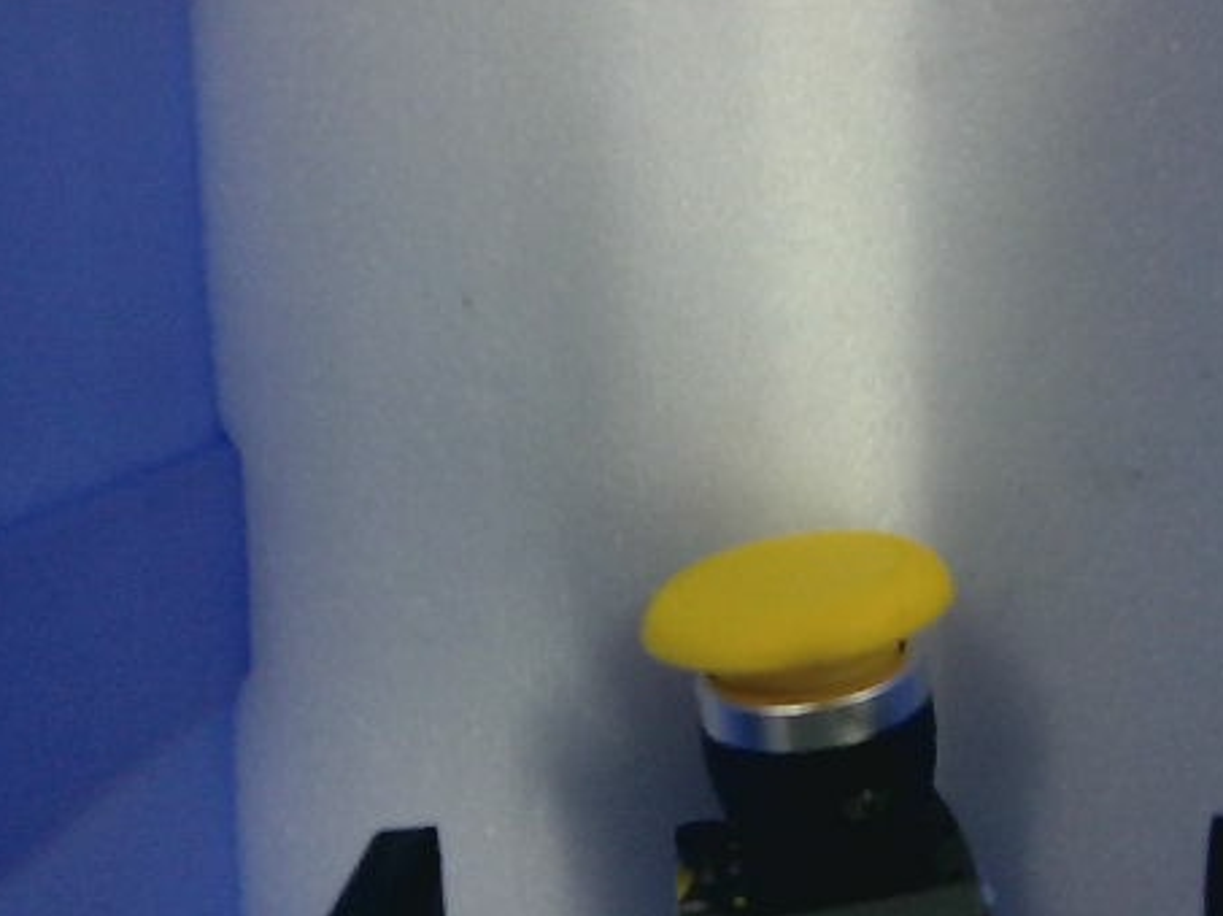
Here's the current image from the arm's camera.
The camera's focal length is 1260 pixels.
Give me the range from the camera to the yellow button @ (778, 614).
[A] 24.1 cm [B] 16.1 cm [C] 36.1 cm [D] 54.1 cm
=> [B] 16.1 cm
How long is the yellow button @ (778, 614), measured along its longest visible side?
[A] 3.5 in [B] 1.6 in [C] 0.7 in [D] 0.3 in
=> [B] 1.6 in
